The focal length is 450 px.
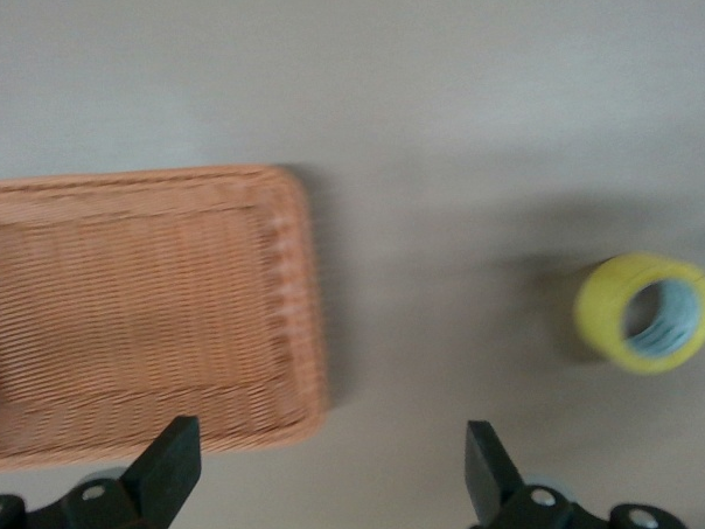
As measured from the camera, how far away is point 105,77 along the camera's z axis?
0.388 m

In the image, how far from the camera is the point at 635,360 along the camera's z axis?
42.2 centimetres

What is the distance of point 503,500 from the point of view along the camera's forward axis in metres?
0.110

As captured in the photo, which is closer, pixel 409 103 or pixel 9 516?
pixel 9 516

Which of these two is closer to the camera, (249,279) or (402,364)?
(249,279)

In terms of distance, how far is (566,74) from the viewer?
40.8 centimetres

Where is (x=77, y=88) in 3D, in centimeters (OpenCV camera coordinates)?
(-23.3, -14.9, 38.8)

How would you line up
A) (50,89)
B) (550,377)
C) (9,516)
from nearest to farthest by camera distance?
1. (9,516)
2. (50,89)
3. (550,377)

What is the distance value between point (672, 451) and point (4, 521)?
24.48 inches

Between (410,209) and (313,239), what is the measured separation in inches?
3.75

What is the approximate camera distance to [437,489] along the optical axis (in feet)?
1.621

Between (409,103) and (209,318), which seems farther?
(209,318)

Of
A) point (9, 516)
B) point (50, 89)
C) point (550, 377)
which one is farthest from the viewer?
point (550, 377)

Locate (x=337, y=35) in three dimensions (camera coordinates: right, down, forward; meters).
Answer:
(-0.012, -0.196, 0.391)

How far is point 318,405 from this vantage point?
39.7cm

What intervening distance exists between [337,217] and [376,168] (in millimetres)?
57

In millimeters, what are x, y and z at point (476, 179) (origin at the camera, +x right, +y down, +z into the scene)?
(117, -80, 424)

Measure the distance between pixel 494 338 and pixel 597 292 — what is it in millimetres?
108

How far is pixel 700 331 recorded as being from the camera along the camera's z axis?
41.7 cm

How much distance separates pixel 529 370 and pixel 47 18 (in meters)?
0.545

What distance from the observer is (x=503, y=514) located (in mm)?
99

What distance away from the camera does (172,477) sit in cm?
13.0

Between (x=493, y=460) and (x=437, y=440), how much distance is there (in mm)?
389
